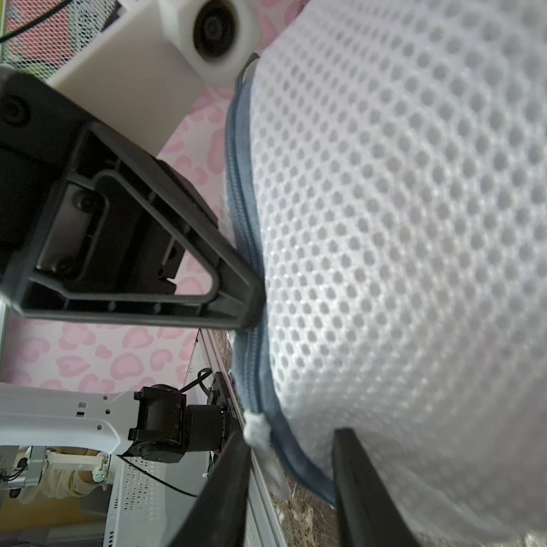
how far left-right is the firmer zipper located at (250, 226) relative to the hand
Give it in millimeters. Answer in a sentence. The side-to-side move that centers the gripper on the firmer zipper located at (250, 226) is 11 mm to the left.
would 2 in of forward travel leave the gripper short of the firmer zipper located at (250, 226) no
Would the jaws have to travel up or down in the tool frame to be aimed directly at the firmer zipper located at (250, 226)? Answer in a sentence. To aim directly at the firmer zipper located at (250, 226), the end effector must shift, in its own frame, up.
